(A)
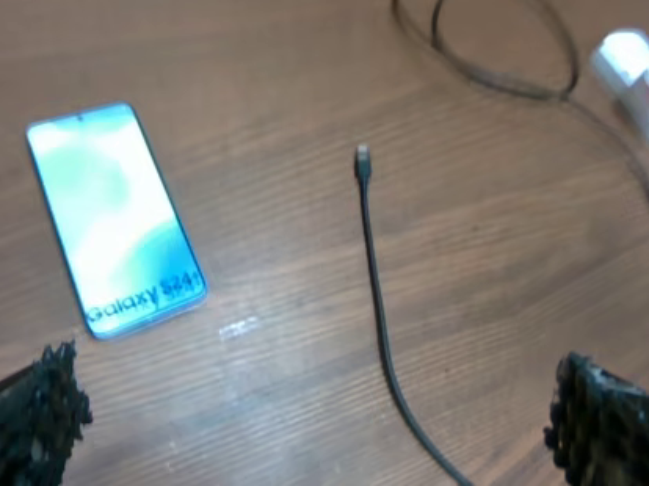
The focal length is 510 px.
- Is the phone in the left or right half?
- Left.
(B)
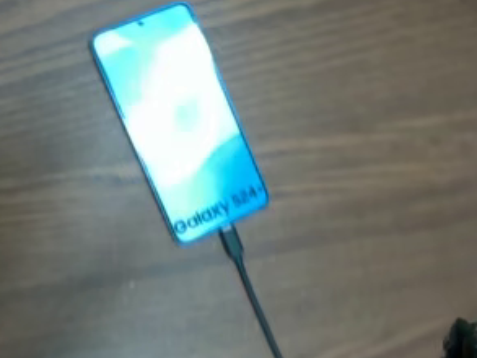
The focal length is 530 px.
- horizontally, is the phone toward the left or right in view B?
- Left.
